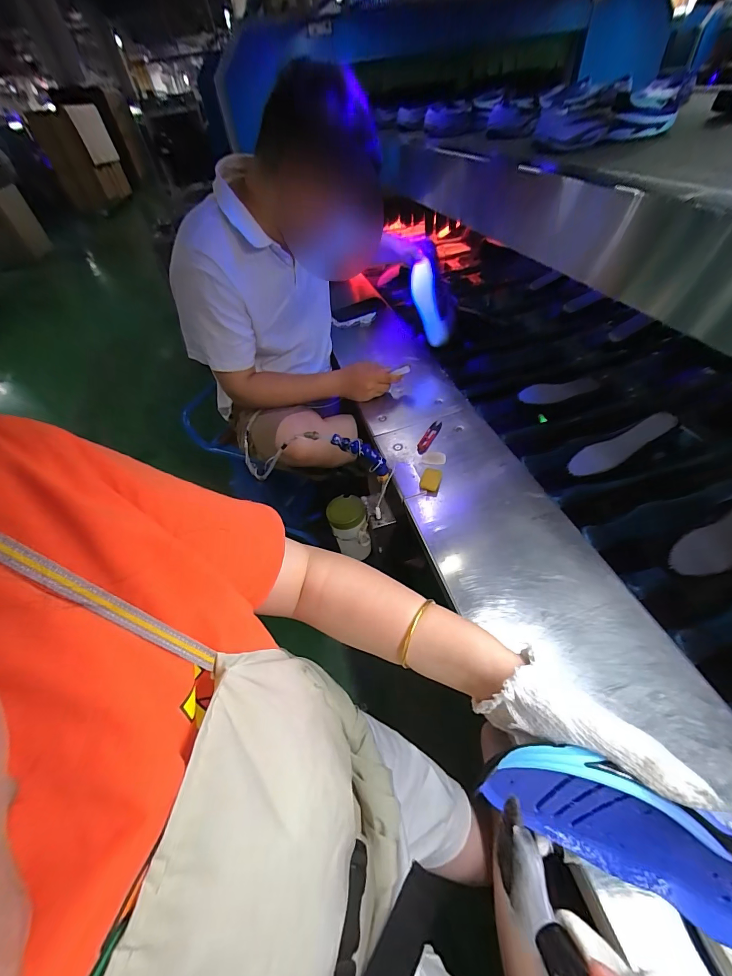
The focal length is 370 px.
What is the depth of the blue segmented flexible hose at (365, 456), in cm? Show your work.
Opposite edges: (335, 434), (390, 475)
Physical size ≈ 12.9 cm
Size in pixels = √((390 − 335)² + (475 − 434)²) = 69 px
Depth = focal length × physical size ÷ size in pixels = 370 × 12.9 ÷ 69 = 69.2 cm
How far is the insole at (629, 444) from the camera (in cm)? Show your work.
Opposite edges: (569, 473), (678, 420)
Physical size ≈ 23.3 cm
Size in pixels = √((678 − 569)² + (473 − 420)²) = 121 px
Depth = focal length × physical size ÷ size in pixels = 370 × 23.3 ÷ 121 = 71.2 cm
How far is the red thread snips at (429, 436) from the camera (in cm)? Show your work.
Opposite edges: (440, 421), (418, 454)
Physical size ≈ 8.5 cm
Size in pixels = √((440 − 418)² + (454 − 421)²) = 40 px
Depth = focal length × physical size ÷ size in pixels = 370 × 8.5 ÷ 40 = 78.6 cm
